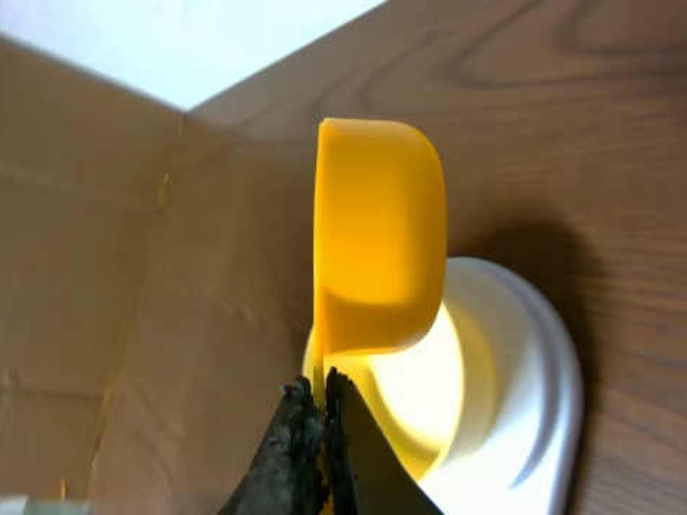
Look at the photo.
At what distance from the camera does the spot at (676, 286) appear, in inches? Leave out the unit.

9

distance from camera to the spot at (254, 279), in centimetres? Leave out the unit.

55

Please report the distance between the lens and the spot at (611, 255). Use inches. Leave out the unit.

10

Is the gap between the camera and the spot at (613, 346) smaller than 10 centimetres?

no

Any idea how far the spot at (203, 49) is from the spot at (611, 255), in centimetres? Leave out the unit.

62

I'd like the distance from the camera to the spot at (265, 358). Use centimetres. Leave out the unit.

49

